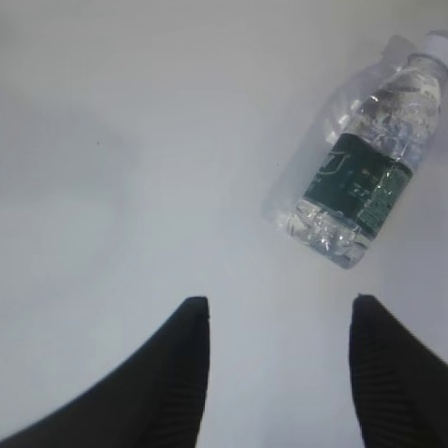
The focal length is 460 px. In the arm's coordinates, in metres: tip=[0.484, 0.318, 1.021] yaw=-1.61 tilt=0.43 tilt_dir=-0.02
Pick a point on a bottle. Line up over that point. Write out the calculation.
Bottle: at (342, 209)
Where the gripper would land: (277, 265)
Gap right in the image ≈ 0.043 m
Gap up in the image ≈ 0.042 m
Image right, in the arm's axes = (cos(yaw), sin(yaw)) = (cos(-1.61), sin(-1.61)) = (-0.039, -0.999)
Image up, in the arm's axes = (-sin(yaw), cos(yaw)) = (0.999, -0.039)
Move = gap right * image right + gap up * image up = 0.043 * (-0.039, -0.999) + 0.042 * (0.999, -0.039) = (0.040, -0.045) m
New position = tip + move = (0.484, 0.318) + (0.040, -0.045) = (0.524, 0.273) m
Distance to move = sqrt(0.040^2 + (-0.045)^2) = 0.060 m
Lined up before moving (within 0.02 m)? 0.060 >= 0.02, so no
